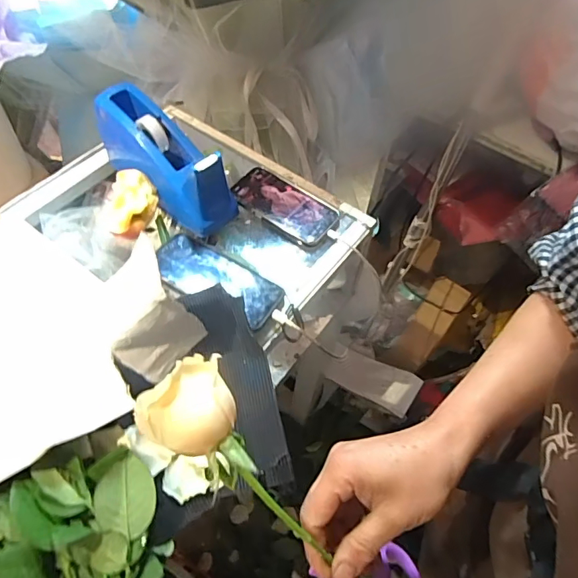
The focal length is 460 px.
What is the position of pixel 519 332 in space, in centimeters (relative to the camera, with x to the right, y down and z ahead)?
(16.9, 3.2, 33.6)

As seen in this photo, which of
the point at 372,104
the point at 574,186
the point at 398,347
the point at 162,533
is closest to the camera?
the point at 162,533

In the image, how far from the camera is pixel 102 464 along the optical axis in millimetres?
382

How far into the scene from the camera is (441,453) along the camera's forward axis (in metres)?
0.293

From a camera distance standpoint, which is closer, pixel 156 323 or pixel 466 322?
pixel 156 323

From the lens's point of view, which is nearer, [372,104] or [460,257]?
[372,104]

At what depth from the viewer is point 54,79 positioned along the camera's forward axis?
941mm

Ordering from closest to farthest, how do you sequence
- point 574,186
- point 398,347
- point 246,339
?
point 246,339 → point 574,186 → point 398,347

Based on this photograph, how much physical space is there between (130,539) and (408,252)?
0.729 metres

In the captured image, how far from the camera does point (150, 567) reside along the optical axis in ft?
1.263

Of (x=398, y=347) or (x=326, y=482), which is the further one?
(x=398, y=347)

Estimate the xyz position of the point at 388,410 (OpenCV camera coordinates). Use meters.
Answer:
(0.210, 0.258, 0.969)

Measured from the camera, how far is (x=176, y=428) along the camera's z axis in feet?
0.800

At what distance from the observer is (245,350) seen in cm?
47.7

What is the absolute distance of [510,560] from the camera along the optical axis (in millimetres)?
313

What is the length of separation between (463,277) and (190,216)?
862mm

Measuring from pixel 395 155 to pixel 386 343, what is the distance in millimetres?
465

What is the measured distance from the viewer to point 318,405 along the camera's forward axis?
1166 mm

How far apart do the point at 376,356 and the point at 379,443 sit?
81.9 centimetres

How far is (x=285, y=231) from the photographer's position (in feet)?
1.982

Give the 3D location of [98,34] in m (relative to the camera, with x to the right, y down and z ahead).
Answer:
(-0.357, -0.477, 0.858)

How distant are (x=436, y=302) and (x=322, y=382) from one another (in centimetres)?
34.6

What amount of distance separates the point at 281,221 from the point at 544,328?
1.183 ft
